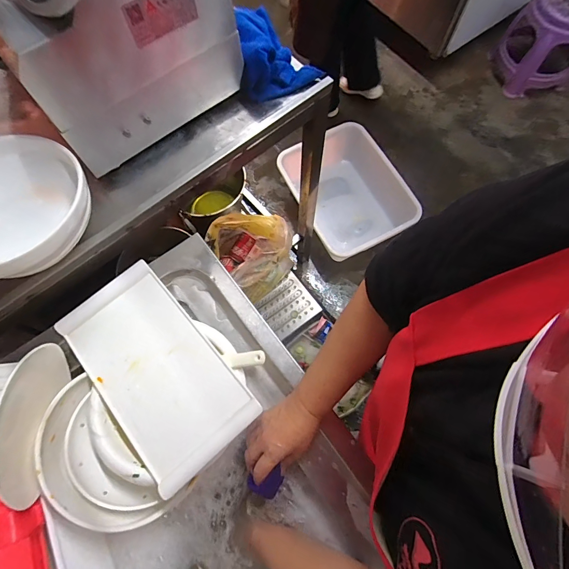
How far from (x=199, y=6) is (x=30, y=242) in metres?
0.431

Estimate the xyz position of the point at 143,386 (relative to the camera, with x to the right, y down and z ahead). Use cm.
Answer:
(-21.7, 15.7, 52.2)

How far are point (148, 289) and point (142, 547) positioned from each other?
1.292ft

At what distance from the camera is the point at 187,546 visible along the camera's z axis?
0.524m

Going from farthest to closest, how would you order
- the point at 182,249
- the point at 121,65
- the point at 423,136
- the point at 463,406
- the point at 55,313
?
1. the point at 423,136
2. the point at 55,313
3. the point at 182,249
4. the point at 121,65
5. the point at 463,406

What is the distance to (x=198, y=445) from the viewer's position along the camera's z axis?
19.13 inches

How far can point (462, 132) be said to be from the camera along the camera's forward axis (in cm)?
162.5

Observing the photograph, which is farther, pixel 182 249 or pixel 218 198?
pixel 218 198

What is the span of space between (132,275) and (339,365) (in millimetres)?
377

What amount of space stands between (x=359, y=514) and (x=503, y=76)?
204.2cm

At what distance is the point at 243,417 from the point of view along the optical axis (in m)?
0.489

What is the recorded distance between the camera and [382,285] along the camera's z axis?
1.193ft

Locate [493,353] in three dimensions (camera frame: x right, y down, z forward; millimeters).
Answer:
(135, 45, 220)

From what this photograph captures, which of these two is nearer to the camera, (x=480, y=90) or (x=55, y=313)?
(x=55, y=313)

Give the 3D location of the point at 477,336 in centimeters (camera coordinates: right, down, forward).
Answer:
(13.2, 3.6, 23.3)

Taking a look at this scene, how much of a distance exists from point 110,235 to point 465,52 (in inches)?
78.13

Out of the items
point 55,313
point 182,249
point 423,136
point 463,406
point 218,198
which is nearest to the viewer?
point 463,406

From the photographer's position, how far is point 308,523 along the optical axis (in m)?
0.520

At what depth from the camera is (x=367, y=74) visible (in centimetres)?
164.6

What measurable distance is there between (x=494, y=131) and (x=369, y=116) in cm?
59.2

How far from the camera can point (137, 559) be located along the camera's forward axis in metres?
0.508

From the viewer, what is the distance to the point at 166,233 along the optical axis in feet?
3.859

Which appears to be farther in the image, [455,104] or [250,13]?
[455,104]
